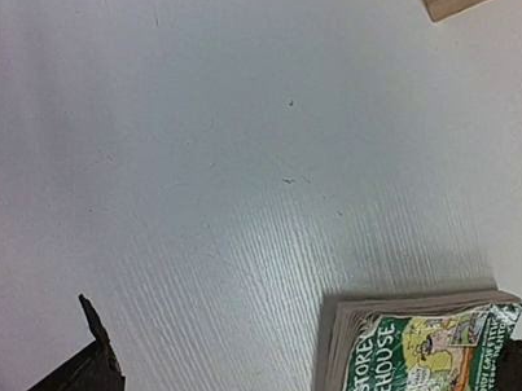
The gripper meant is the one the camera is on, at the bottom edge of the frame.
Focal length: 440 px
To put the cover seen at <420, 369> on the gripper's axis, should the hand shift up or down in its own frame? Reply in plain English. It's down in the gripper's frame.
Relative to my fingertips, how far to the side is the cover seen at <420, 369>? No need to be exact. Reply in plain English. Estimate: 10 cm to the right.
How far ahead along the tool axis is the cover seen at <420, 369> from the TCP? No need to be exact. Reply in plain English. Roughly 17 cm ahead of the tips.
